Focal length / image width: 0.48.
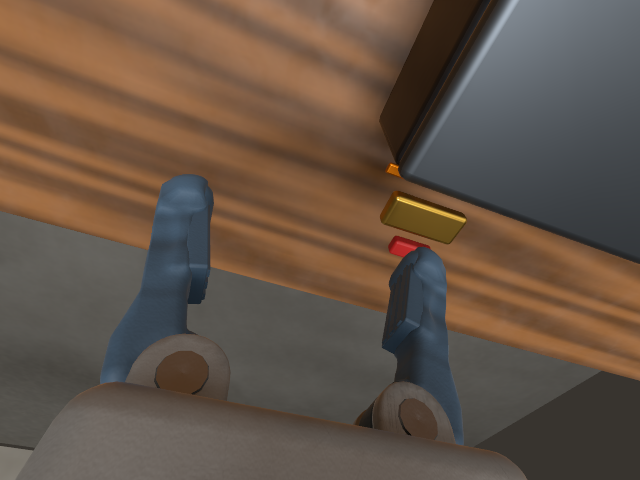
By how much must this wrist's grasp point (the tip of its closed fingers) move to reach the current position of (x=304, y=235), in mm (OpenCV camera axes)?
(-12, -3, 207)

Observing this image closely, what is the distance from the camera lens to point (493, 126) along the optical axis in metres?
0.157

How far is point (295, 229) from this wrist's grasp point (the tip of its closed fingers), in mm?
204

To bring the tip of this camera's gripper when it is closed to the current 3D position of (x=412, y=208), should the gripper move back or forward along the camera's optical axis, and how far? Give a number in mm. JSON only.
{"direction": "forward", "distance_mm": 65}

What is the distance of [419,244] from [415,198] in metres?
0.030

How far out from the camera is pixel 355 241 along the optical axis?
1.095ft

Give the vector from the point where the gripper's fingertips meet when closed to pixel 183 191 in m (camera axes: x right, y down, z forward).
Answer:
(-0.038, -0.013, -0.025)

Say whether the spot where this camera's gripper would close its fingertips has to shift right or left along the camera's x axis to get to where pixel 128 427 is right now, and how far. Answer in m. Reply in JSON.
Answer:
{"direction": "left", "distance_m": 0.019}

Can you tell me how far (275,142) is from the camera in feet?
0.889

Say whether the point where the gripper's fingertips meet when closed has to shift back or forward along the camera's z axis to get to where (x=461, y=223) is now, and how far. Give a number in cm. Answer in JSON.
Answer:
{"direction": "forward", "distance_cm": 7.1}

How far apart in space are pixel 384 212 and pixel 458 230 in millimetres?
48

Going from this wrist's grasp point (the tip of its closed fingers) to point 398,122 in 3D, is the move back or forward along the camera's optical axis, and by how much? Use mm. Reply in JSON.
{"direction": "forward", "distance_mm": 78}

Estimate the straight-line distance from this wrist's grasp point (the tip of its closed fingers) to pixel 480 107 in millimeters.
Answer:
105

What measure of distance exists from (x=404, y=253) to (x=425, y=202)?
0.034 meters

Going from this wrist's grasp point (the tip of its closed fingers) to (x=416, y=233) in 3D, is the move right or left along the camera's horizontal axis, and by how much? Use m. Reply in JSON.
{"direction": "right", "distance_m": 0.064}

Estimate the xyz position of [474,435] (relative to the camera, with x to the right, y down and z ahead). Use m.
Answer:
(1.250, 1.582, 2.583)

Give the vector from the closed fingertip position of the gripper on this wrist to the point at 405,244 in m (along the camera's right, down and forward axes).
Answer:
(0.056, 0.005, 0.073)

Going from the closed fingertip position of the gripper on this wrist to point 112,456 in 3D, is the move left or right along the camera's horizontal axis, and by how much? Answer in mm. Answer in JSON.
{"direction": "left", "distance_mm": 20}

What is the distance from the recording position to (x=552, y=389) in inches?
83.66

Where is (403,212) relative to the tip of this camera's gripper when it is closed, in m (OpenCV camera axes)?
(0.053, -0.014, 0.067)
